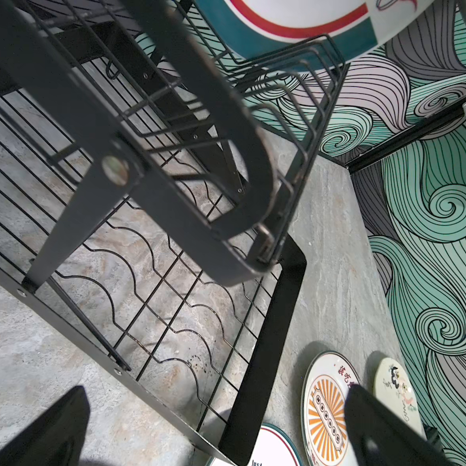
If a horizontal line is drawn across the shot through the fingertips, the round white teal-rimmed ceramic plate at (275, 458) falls below it.
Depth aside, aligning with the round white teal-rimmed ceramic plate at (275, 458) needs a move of 0.08 metres right and 0.31 metres down.
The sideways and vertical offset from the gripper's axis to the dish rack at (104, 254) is 0.12 metres left and 0.05 metres down.
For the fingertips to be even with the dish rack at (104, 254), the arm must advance 0.19 metres.
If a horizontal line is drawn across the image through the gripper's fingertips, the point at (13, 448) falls below it.
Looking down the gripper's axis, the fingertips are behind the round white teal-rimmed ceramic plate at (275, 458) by 0.13 metres.
